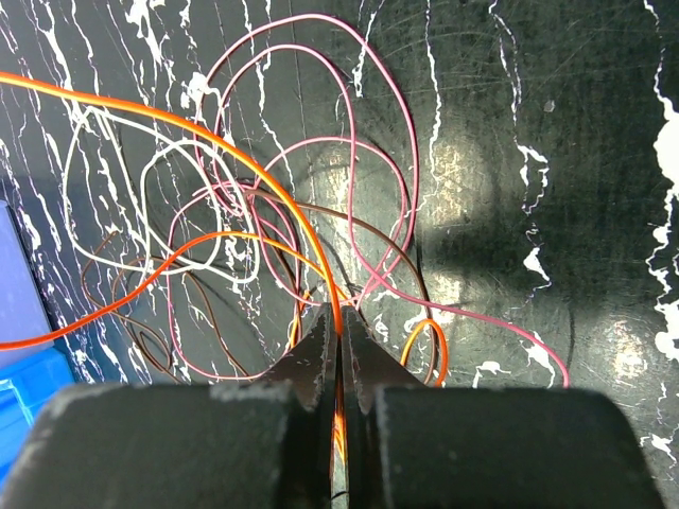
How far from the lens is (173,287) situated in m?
0.277

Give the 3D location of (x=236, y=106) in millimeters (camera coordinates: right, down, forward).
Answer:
(-49, -70, 189)

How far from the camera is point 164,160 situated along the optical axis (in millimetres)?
234

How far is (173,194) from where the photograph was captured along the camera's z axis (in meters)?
0.240

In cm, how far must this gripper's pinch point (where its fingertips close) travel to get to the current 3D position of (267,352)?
10.8

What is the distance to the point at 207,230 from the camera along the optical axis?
234mm

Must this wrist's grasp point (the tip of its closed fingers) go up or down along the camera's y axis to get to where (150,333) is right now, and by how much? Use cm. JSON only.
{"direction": "down", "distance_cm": 3.9}

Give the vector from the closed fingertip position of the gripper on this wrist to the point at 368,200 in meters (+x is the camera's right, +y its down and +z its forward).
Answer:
(0.012, -0.042, 0.017)

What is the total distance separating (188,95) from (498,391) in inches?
8.42

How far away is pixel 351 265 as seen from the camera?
183 mm

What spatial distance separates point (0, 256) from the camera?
40.7 cm

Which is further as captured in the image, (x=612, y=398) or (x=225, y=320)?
(x=225, y=320)

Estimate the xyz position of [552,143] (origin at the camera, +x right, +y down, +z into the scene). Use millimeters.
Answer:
(62, -34, 123)

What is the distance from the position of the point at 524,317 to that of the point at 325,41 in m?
0.124

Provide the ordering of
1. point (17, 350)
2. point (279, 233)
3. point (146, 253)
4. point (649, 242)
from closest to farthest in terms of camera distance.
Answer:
point (649, 242) < point (279, 233) < point (146, 253) < point (17, 350)

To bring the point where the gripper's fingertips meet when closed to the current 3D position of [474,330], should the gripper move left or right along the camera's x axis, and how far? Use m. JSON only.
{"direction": "right", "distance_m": 0.052}

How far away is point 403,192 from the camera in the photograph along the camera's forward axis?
15.6cm

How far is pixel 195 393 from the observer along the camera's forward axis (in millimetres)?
34

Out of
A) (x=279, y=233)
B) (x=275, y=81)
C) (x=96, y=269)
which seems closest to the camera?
(x=275, y=81)

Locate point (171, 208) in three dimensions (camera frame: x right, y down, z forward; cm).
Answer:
(-10.3, -3.0, 24.6)

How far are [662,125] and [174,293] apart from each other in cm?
26.8

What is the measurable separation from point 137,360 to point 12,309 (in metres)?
0.178

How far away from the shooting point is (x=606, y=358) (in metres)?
0.135

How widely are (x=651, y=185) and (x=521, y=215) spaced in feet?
0.116

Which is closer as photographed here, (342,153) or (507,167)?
(507,167)

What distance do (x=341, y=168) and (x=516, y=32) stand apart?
77 millimetres

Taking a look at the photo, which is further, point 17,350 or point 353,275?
point 17,350
